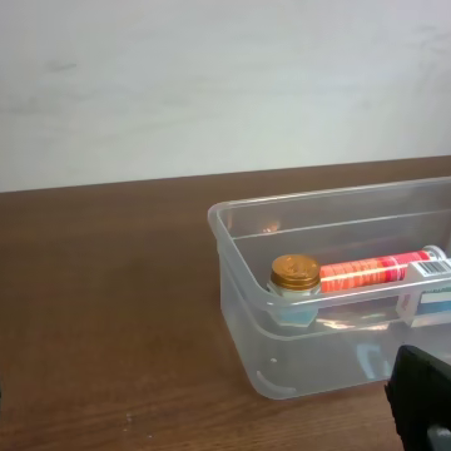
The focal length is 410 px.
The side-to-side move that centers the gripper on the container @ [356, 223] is 14.2 centimeters to the right.
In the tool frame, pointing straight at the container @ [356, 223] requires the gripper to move down.
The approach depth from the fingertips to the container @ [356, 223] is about 25.9 centimeters.
